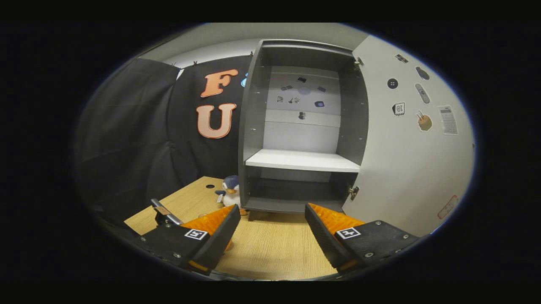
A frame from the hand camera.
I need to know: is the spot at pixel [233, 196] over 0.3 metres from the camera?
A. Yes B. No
A

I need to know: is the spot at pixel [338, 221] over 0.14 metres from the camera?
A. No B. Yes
A

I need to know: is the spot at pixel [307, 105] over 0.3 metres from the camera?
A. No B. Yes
B

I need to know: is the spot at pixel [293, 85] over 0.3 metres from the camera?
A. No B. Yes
B

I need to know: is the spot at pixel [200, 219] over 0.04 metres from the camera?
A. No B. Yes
B

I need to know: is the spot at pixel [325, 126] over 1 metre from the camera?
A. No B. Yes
A

